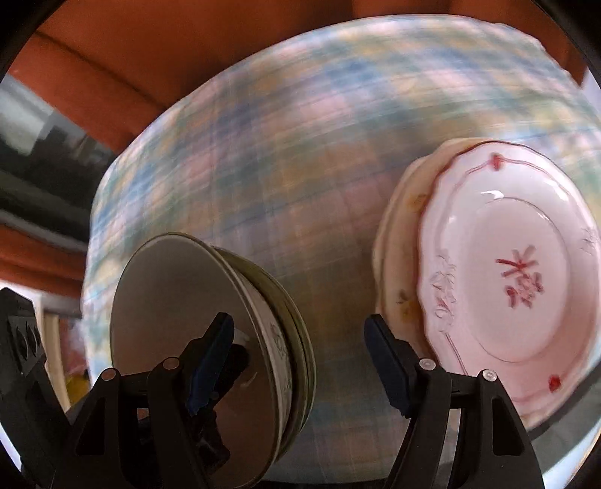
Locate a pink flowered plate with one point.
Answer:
(515, 278)

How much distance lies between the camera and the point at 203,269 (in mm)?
131

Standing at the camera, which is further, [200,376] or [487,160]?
[487,160]

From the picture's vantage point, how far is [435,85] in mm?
172

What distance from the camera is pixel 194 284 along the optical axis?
0.444ft

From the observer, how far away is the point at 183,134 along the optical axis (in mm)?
288

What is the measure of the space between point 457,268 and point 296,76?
0.294 m

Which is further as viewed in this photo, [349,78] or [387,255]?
[349,78]

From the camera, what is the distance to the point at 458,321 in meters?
0.100

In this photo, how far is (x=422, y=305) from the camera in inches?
3.92

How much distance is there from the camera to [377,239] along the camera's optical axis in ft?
0.417

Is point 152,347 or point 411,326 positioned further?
point 152,347

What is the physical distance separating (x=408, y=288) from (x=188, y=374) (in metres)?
0.107

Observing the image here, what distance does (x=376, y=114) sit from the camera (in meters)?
0.186

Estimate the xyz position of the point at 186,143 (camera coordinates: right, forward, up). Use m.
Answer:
(-0.161, 0.276, 0.163)

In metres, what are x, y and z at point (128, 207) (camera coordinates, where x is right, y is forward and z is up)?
(-0.276, 0.295, 0.081)

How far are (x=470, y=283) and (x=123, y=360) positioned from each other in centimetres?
23.8

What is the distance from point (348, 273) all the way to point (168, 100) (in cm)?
46.7
